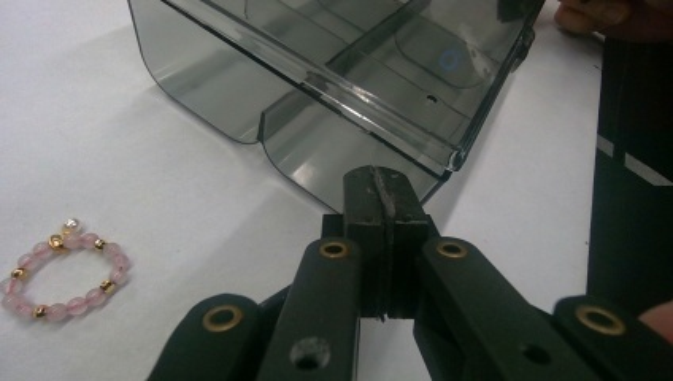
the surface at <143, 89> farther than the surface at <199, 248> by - 31 millimetres
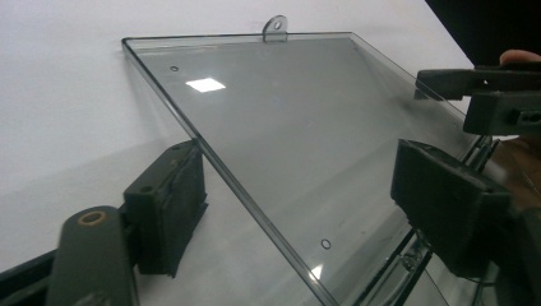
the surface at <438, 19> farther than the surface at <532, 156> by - 223 millimetres
